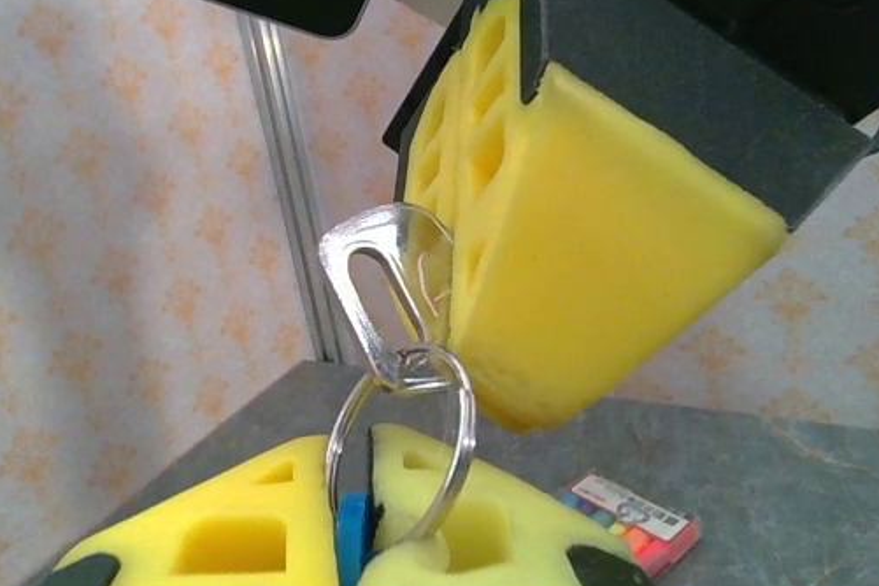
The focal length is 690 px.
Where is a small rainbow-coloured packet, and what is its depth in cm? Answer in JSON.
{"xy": [660, 535], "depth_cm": 49.4}
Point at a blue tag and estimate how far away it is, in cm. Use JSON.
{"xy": [355, 527], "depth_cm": 7.5}
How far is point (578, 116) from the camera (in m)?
0.08
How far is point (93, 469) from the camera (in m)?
0.68
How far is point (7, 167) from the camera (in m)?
0.62
